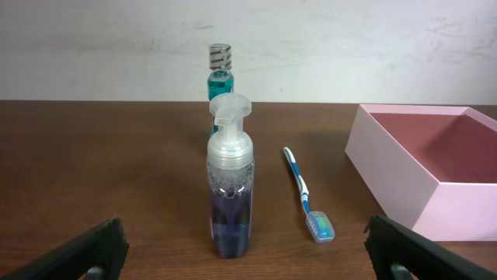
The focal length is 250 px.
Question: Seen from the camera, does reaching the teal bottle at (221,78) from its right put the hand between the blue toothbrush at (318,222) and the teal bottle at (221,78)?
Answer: yes

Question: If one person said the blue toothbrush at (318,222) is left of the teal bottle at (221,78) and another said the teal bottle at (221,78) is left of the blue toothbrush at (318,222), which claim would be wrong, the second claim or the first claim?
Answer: the first claim

